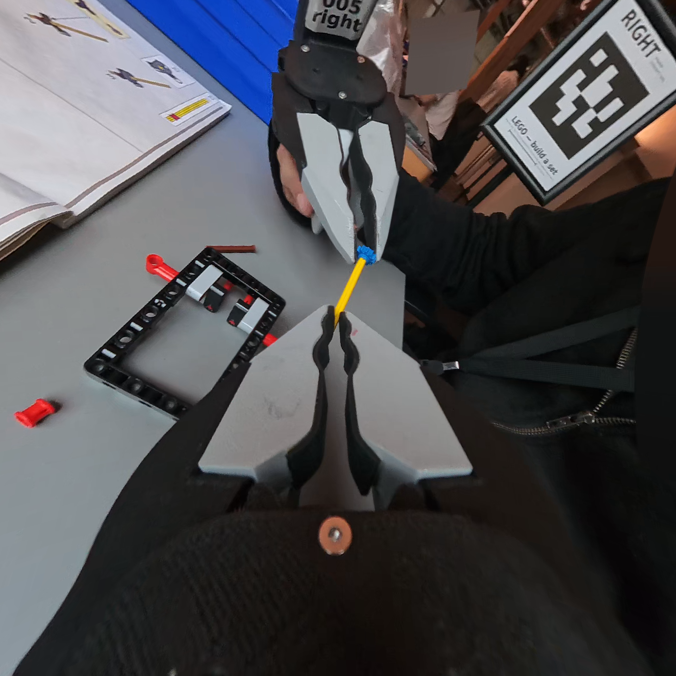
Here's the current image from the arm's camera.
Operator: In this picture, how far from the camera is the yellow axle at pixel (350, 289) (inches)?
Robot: It's 6.1in away.
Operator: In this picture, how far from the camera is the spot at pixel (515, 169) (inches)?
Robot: It's 26.4in away.
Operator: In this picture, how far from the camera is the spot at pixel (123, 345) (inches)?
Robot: It's 5.0in away.
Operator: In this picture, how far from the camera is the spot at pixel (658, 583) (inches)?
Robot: It's 5.8in away.
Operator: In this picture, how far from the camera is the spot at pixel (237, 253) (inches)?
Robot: It's 8.5in away.
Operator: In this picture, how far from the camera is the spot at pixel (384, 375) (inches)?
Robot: It's 3.6in away.
